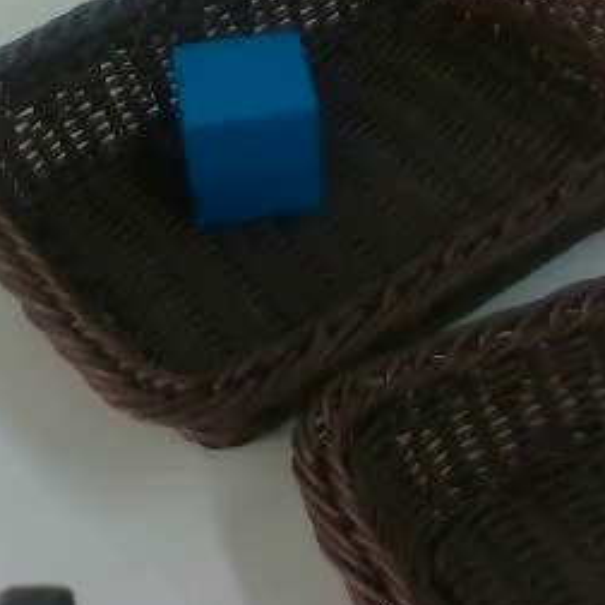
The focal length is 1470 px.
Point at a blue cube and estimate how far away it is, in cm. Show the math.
Position in the image: (243, 87)
Opposite edges: (238, 39), (262, 218)
Apparent size = √((262 − 238)² + (218 − 39)²) = 181 px
Real size ≈ 6.7 cm
Distance = focal length × real size ÷ apparent size = 1470 × 6.7 ÷ 181 = 54.4 cm
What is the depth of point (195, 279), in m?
0.546
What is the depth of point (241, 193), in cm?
54.7
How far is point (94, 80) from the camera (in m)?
0.576
